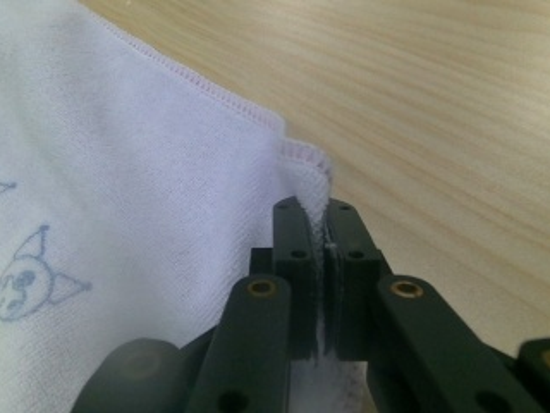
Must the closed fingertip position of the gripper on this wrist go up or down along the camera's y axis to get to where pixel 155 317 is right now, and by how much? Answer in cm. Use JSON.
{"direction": "down", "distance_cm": 2.2}

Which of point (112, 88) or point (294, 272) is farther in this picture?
point (112, 88)

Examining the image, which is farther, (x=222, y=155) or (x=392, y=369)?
(x=222, y=155)

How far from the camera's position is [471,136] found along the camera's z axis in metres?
0.130

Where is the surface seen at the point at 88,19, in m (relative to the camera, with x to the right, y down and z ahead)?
(-0.084, -0.084, 0.168)

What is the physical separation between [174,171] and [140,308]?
0.045 meters

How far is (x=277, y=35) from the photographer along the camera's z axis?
6.34 inches

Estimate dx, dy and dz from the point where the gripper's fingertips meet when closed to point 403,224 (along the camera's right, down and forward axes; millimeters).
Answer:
(30, -1, 4)

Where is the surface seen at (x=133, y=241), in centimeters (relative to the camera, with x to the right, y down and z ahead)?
(-4.1, 1.0, 10.8)

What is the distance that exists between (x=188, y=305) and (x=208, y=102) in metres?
0.075

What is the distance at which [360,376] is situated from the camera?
8.2cm

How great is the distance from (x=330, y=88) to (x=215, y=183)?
0.063 meters

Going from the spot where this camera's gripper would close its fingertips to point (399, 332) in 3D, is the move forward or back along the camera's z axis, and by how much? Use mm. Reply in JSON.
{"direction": "back", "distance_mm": 53}

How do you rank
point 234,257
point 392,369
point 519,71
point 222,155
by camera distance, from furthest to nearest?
point 519,71 → point 222,155 → point 234,257 → point 392,369

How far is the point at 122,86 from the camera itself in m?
0.148

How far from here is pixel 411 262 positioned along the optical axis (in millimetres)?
111

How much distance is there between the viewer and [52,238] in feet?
0.364

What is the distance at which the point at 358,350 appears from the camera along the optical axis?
0.250ft

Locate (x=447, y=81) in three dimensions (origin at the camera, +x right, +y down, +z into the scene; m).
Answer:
(0.066, -0.048, 0.142)

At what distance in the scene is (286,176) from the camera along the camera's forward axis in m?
0.108

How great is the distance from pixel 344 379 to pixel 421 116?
9.7 cm

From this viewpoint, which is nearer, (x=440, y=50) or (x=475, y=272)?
(x=475, y=272)

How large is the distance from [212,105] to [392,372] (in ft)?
0.343

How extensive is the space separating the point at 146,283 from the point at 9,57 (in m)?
0.135

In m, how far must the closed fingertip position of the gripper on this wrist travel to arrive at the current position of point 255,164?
0.025

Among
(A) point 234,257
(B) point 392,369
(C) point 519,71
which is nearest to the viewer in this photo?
(B) point 392,369

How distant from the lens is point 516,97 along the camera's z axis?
0.137 m
